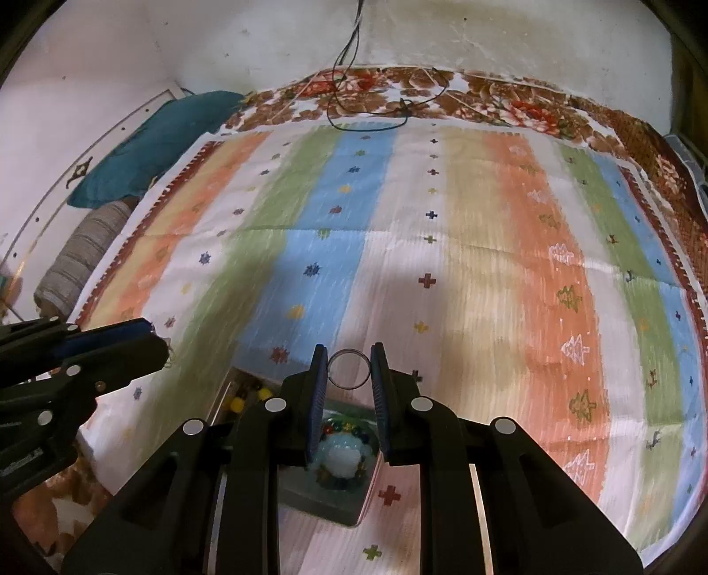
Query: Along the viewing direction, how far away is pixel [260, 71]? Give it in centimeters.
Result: 75.1 centimeters
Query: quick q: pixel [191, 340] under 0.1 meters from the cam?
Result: no
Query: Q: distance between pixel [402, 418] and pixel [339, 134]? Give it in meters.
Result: 0.622 meters
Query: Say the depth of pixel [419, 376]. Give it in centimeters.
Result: 24.6 centimeters
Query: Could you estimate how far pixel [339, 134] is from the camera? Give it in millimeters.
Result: 555 millimeters
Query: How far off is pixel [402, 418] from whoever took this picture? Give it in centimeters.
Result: 7.6 centimeters
